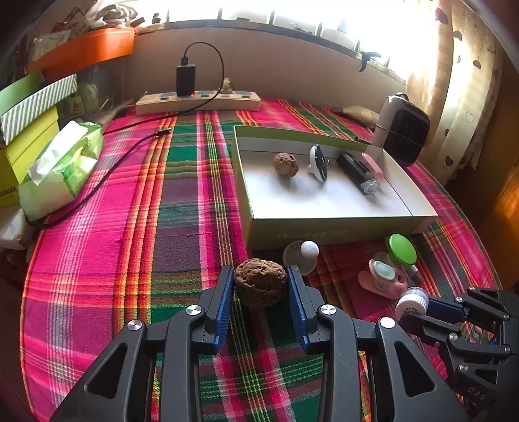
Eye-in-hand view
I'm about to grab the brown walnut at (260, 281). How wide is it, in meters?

0.030 m

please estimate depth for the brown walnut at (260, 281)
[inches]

4.1 in

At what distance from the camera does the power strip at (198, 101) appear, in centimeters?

31.7 cm

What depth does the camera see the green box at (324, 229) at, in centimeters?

14.1 cm

